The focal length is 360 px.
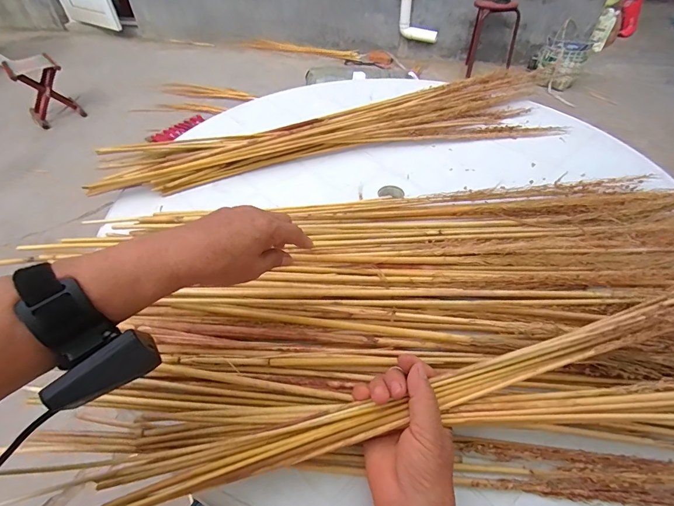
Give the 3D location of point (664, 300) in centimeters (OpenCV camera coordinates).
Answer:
(31.0, 4.5, 34.3)

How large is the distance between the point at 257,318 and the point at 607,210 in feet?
1.63

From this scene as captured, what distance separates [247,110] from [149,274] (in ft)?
2.16

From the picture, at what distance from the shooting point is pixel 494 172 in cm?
62.1

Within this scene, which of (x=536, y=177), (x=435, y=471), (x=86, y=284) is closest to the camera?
(x=86, y=284)

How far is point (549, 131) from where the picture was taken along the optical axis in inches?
27.61

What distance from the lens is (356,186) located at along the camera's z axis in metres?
0.61

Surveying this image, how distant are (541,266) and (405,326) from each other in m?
0.21

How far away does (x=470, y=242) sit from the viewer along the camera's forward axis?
474 millimetres

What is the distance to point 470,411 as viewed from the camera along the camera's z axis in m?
0.31

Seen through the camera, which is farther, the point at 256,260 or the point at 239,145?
the point at 239,145

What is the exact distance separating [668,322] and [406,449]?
0.881 ft

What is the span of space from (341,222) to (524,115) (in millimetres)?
493

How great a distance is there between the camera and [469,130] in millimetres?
691

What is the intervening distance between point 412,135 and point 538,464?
54.2 cm

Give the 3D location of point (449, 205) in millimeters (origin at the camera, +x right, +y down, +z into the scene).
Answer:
(168, -71, 542)

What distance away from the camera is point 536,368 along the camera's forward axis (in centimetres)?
32.4

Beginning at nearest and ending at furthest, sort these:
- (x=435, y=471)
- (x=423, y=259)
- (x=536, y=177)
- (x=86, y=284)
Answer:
(x=86, y=284)
(x=435, y=471)
(x=423, y=259)
(x=536, y=177)

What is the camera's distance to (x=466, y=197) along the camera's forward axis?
547 millimetres

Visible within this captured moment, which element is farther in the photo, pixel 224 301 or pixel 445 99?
pixel 445 99

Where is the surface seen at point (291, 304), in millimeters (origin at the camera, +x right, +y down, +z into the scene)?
(-53, 61, 427)

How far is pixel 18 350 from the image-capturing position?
0.762ft
